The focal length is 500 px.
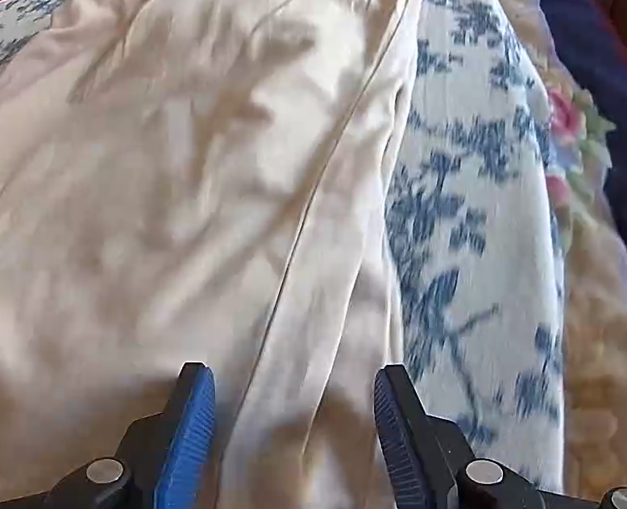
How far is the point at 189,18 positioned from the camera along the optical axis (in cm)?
24.3

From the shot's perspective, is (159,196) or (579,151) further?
(579,151)

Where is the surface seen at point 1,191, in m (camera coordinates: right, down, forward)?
(-0.133, -0.027, 0.184)

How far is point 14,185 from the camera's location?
0.185 m

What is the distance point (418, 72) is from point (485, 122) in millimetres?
46

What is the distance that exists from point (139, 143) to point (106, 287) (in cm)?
7.0

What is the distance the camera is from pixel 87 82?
0.229m

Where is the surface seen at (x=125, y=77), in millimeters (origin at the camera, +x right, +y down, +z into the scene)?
(-93, -88, 227)

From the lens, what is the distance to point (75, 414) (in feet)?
0.404

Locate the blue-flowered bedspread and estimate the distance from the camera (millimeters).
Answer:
(467,204), 175 millimeters

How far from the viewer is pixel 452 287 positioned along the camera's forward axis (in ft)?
0.501

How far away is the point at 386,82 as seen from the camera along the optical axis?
0.671 ft

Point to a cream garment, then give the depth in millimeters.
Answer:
[153, 186], 174 millimeters

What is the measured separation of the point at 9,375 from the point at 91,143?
0.353ft

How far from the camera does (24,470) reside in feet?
0.375

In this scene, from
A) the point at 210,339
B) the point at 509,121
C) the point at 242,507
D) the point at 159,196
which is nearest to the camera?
the point at 242,507

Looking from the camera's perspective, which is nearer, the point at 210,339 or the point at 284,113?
the point at 210,339

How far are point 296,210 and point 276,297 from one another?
3.3 centimetres

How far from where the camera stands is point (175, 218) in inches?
6.40
